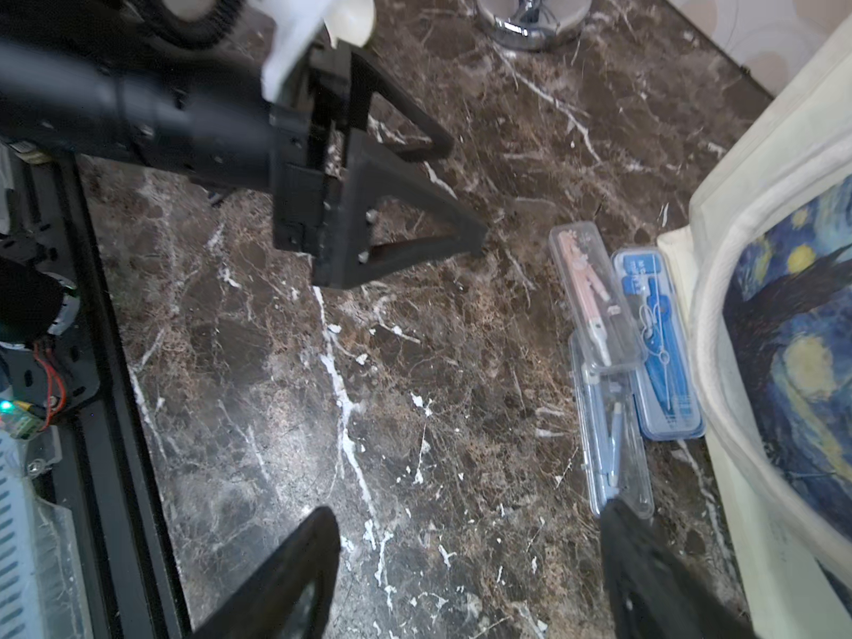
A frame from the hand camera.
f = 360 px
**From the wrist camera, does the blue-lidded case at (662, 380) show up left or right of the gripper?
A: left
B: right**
B

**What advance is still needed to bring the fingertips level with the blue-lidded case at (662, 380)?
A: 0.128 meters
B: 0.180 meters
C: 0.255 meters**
B

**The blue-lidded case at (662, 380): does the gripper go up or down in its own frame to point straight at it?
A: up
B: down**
B

